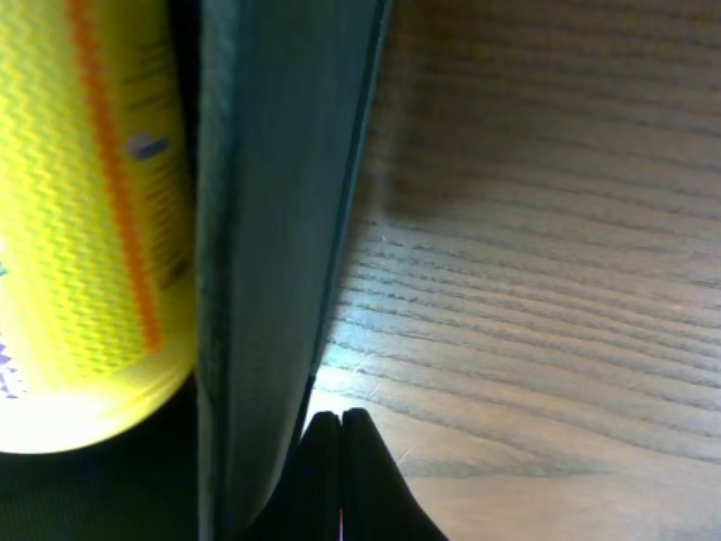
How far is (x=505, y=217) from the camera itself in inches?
4.43

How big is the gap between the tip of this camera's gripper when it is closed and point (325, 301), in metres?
0.045

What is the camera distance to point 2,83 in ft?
0.199

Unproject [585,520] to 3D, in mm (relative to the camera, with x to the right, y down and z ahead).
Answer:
(76, 85, 170)

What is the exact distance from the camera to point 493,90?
9.8 cm

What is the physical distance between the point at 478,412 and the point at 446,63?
0.099 meters

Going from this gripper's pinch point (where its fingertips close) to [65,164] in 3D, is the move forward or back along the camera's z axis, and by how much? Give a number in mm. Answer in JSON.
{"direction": "back", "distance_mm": 26}

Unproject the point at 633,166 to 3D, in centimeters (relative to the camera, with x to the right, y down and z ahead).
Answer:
(5.6, -2.2, 10.4)

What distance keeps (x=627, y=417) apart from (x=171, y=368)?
0.124 m

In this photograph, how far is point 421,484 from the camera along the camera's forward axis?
0.169 metres

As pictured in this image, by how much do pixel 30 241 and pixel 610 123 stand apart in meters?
0.107

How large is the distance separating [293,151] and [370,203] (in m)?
0.029

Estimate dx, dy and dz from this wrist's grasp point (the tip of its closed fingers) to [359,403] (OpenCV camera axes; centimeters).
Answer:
(0.5, 0.7, 5.6)

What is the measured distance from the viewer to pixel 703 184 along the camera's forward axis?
0.104 m

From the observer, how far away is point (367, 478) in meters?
0.068

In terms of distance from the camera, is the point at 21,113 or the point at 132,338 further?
the point at 132,338

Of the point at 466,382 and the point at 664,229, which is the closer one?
the point at 664,229

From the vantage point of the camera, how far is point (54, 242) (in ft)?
0.237

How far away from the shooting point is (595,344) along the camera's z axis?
5.09 inches

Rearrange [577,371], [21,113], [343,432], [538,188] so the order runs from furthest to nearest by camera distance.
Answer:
[577,371]
[538,188]
[343,432]
[21,113]

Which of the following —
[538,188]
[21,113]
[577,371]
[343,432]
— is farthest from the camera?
[577,371]

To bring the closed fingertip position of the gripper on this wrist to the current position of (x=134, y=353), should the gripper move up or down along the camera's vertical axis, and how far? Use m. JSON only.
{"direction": "up", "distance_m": 0.019}

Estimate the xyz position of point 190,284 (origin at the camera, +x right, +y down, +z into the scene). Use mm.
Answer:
(-33, 3, 93)

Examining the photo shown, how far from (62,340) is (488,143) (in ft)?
0.295

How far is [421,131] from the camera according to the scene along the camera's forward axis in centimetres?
10.4

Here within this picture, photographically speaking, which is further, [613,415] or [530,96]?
[613,415]

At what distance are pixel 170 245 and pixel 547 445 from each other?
12.6 cm
